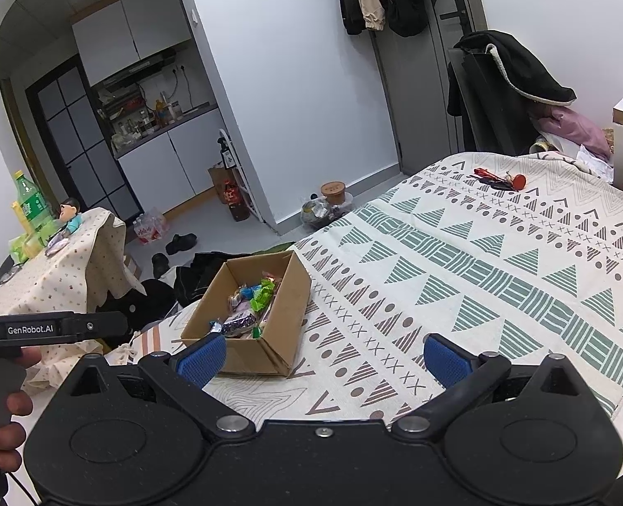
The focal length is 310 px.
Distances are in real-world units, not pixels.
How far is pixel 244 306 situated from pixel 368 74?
1583mm

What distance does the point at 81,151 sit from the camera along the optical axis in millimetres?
2267

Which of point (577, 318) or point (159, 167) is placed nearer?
point (577, 318)

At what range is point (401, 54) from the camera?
4.503 ft

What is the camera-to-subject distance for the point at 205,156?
2.47m

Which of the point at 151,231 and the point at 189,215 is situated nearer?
the point at 151,231

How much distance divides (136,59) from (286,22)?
1575 mm

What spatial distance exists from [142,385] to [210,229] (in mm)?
2110

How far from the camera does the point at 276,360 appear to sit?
0.41 meters

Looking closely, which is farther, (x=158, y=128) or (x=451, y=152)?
(x=158, y=128)

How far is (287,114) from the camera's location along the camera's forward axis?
1.47 meters

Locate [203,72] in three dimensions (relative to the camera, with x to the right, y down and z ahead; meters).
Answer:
(-1.070, -1.768, 2.516)

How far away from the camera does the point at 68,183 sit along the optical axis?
90.17 inches

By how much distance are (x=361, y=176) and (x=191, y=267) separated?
44.64 inches

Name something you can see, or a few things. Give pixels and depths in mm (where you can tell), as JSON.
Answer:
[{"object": "snacks", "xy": [256, 305], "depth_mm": 520}, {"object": "cloth-covered table", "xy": [55, 273]}, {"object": "box", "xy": [288, 302], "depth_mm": 466}]

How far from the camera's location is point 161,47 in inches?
77.30

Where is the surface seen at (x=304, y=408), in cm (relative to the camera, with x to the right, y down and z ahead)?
(-1.1, 20.3, 36.7)

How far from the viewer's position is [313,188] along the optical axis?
1.71 metres
